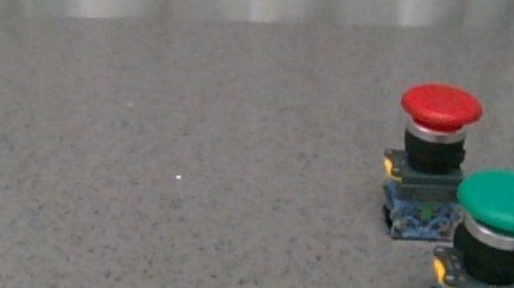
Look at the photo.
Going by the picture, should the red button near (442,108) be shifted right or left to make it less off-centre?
Left.
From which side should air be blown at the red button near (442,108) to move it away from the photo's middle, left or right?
Left.
